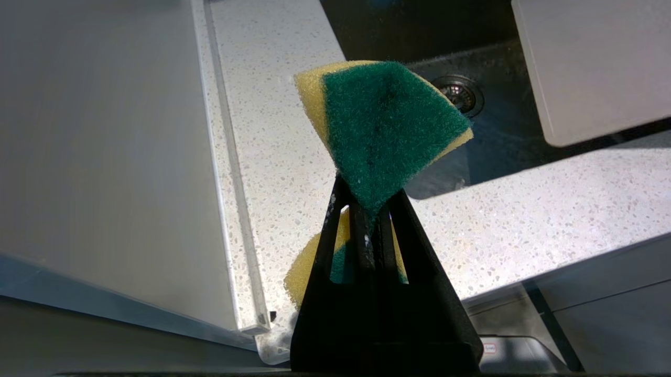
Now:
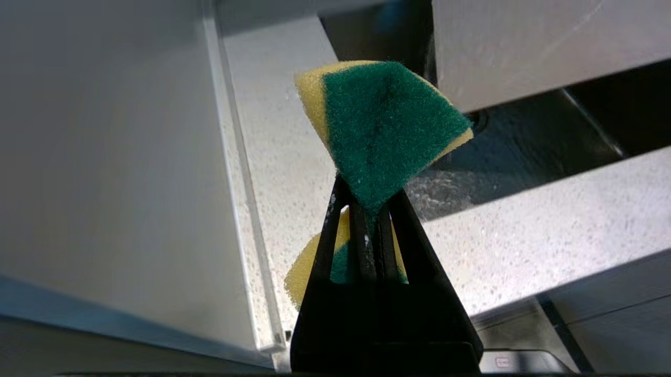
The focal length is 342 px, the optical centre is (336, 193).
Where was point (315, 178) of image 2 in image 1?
[306, 151]
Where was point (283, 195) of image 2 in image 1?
[271, 169]
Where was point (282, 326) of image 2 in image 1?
[267, 306]
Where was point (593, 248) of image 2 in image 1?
[594, 230]
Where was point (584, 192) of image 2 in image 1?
[586, 173]
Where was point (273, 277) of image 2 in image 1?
[258, 255]
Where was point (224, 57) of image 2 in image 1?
[210, 23]
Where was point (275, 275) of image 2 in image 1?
[260, 253]
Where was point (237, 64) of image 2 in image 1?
[224, 31]
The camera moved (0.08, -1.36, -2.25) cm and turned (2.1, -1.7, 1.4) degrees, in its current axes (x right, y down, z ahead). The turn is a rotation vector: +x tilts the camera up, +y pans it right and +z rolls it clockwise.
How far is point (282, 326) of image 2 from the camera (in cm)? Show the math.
Same point in image 1: (267, 306)
Lens distortion: small
With the camera's turn undone = (267, 306) rotated by (-2.1, 1.7, -1.4) degrees = (280, 321)
Parallax in y = 321 - 326 = -5 px, too small to triangulate
Depth by eye: about 31.5 cm
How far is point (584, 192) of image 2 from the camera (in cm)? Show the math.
Same point in image 1: (586, 173)
Lens distortion: small
With the camera's turn undone = (586, 173) rotated by (-2.1, 1.7, -1.4) degrees = (601, 179)
Parallax in x = 601 - 584 = 17 px
Pixels from centre = 601 - 336 = 265 px
Depth = (focal length * move right - pixels from centre * move ahead) / parallax = (342 * 0.08 - 265 * (-2.25)) / 17 = (27.36 - (-596.25)) / 17 = 623.61 / 17 = 36.7 cm
